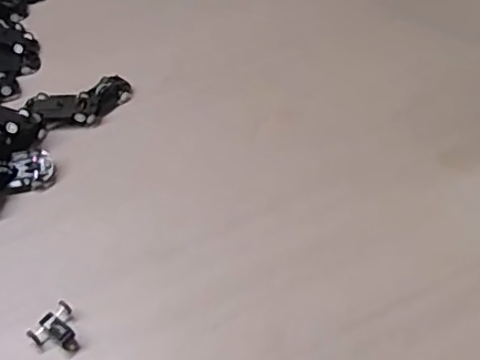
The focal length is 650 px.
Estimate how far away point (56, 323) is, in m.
0.43
